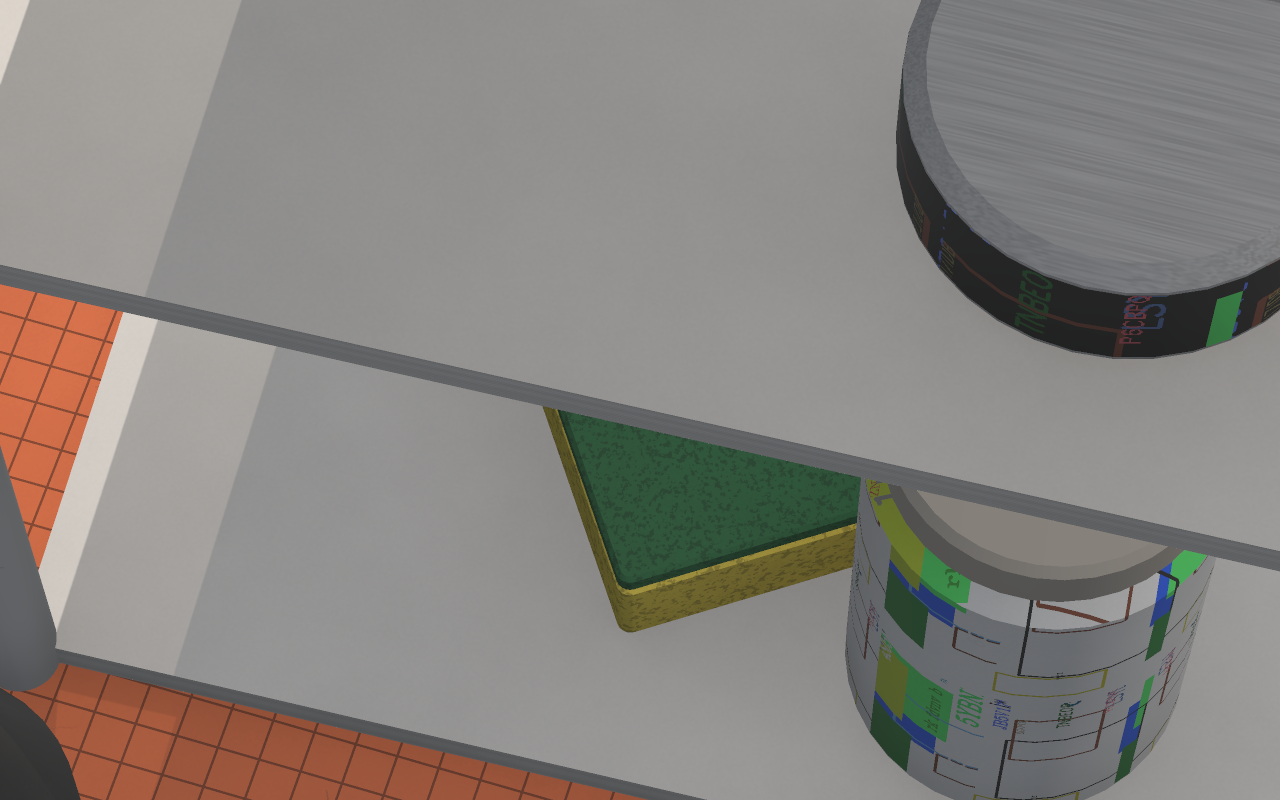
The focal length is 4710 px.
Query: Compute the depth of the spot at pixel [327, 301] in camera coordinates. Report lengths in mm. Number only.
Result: 870
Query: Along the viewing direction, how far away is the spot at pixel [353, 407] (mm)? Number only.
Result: 1077
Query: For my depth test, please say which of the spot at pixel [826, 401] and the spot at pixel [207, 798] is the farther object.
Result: spot at pixel [207, 798]
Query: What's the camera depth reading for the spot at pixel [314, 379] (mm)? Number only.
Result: 1080
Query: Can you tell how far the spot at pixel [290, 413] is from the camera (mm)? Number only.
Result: 1076
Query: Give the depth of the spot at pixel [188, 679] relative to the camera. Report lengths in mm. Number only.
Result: 1049
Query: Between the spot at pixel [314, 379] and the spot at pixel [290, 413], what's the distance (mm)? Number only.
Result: 10
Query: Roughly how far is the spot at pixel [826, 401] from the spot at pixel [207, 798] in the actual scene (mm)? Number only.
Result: 243
